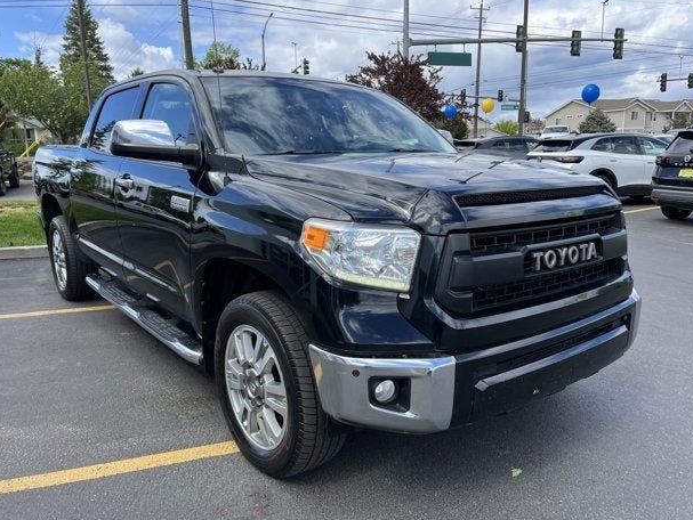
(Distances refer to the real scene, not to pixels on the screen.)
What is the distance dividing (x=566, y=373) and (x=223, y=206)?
175 centimetres

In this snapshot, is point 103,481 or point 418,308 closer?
point 418,308

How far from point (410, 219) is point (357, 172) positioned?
1.52 feet

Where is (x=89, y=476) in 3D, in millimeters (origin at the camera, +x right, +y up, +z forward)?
(-1204, -1014, 2852)

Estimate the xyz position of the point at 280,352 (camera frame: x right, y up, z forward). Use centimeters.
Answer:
(-27, -38, 253)

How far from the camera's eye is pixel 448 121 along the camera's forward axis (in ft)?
90.2

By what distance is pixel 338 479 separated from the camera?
284cm

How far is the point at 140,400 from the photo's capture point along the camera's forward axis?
3669 millimetres

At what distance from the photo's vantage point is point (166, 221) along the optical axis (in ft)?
11.3

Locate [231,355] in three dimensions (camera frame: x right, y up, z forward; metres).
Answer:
(-0.56, -0.46, 2.96)

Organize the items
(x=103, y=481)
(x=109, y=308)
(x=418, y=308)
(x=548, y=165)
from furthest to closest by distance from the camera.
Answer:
1. (x=109, y=308)
2. (x=548, y=165)
3. (x=103, y=481)
4. (x=418, y=308)

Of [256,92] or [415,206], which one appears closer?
[415,206]

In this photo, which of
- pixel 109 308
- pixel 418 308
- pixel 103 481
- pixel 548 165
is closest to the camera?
pixel 418 308

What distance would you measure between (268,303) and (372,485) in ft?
3.19

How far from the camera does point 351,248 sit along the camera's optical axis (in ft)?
7.74

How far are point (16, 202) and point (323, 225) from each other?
14634 mm

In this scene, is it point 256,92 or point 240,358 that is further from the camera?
point 256,92

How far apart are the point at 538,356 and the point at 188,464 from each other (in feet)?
5.66

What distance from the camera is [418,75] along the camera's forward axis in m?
23.4

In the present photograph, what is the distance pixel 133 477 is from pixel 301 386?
3.41 ft

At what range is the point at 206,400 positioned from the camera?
12.0 ft

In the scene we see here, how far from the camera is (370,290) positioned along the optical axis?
7.64ft

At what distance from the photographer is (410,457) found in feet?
9.92
